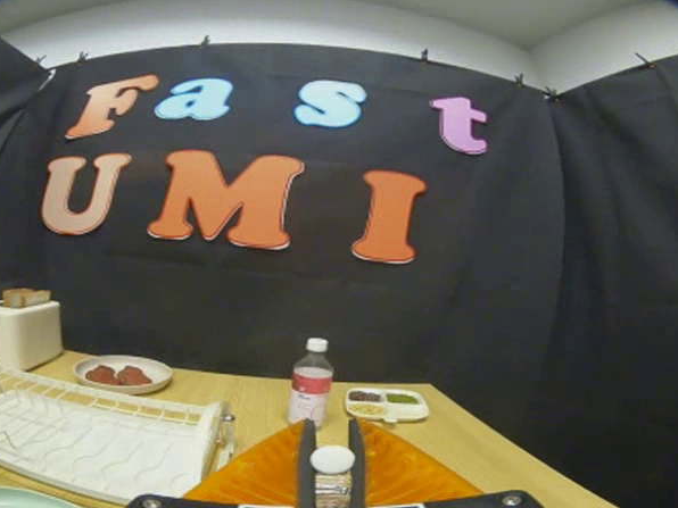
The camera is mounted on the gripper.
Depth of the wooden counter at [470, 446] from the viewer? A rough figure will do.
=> 19 inches
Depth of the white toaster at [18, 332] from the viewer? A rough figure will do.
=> 19 inches
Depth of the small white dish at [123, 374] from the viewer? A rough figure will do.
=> 23 inches
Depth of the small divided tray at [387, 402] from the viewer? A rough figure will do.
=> 25 inches
